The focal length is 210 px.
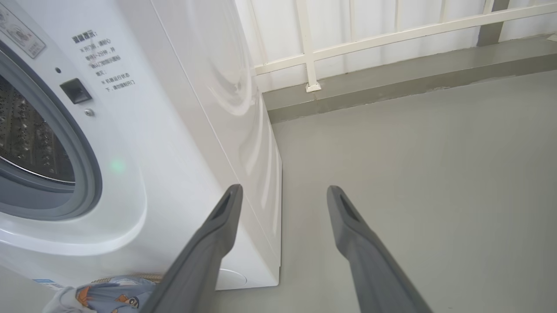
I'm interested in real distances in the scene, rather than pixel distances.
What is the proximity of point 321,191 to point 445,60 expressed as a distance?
878mm

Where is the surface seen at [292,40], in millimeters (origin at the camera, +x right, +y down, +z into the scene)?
(63, -503, 907)

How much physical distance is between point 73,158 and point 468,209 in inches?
27.75

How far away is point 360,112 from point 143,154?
86.1 centimetres

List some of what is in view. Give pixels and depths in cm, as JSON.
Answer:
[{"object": "white railing", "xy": [369, 39], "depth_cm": 87.8}]

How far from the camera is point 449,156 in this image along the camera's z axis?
591 millimetres

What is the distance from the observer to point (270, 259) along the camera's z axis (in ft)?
1.308

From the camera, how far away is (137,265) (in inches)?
15.01

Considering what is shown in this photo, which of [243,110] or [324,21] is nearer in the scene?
[243,110]

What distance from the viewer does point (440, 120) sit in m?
0.725

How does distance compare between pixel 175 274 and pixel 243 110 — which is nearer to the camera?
pixel 175 274

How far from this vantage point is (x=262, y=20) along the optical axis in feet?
2.843

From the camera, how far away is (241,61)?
439 millimetres

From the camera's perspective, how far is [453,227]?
1.438 ft

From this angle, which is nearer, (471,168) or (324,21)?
(471,168)

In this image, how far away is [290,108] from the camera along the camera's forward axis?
0.954m

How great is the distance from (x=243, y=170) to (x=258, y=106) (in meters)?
0.244

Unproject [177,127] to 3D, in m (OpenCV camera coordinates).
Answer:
(-0.093, -0.028, 0.199)
